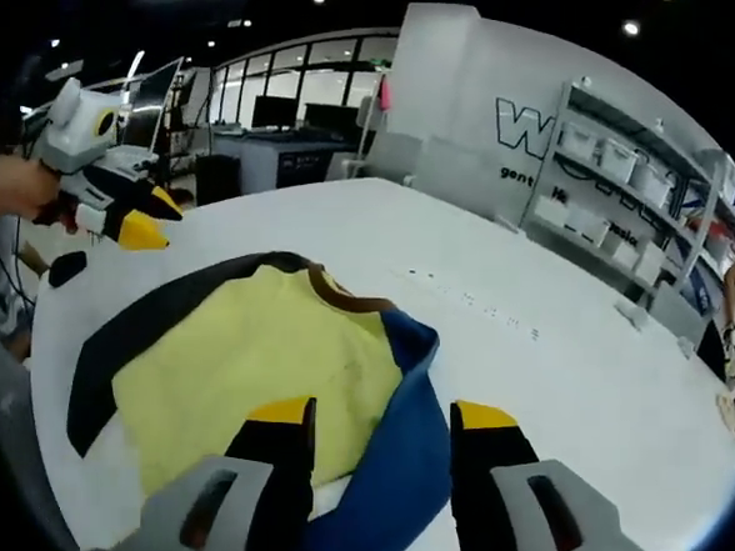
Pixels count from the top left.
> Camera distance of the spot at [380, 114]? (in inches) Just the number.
87.3
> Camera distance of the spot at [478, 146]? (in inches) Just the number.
84.8
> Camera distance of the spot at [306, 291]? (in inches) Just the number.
12.9
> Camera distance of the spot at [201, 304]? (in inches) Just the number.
9.9
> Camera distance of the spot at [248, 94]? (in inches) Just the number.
159.6
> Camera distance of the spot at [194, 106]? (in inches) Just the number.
165.0
